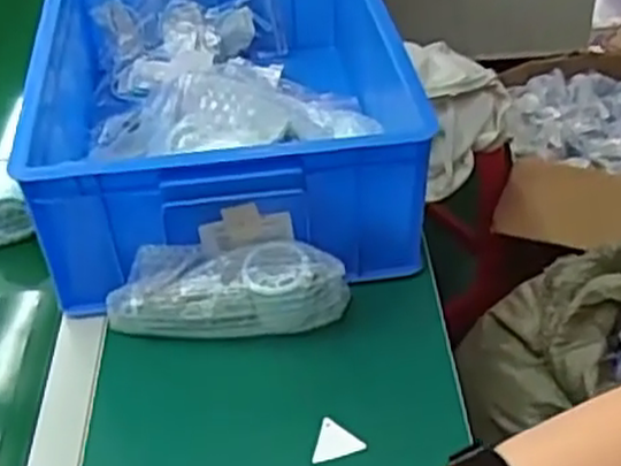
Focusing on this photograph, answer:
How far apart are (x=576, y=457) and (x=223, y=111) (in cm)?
48.5

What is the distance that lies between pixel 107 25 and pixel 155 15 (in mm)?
59

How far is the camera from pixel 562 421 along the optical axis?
1.407 ft

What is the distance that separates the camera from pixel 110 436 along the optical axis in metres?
0.676

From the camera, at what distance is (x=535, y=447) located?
423mm

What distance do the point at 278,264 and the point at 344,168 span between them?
9.7cm

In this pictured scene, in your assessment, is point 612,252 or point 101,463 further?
point 612,252

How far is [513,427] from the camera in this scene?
1.056 meters

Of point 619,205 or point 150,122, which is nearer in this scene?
point 150,122

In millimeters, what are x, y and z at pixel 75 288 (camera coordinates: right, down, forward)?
(-206, 48, 745)

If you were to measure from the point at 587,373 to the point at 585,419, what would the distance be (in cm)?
59.4

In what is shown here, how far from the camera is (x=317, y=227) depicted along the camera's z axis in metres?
0.737

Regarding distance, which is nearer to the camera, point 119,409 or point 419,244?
point 119,409

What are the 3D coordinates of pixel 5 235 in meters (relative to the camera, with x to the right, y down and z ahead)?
(-0.300, 0.002, 0.838)

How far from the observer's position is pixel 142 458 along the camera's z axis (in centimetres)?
67.4

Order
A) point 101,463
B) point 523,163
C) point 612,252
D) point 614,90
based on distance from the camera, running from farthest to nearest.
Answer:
point 614,90 > point 523,163 > point 612,252 > point 101,463

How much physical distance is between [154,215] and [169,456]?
193 mm

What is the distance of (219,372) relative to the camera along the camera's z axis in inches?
28.12

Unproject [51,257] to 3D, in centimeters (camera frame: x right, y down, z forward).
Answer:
(-22.1, 2.0, 72.4)

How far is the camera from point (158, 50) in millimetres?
1042

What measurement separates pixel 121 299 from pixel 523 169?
2.874ft

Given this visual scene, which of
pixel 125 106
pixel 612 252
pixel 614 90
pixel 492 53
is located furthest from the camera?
pixel 492 53

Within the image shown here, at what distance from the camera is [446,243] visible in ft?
5.606
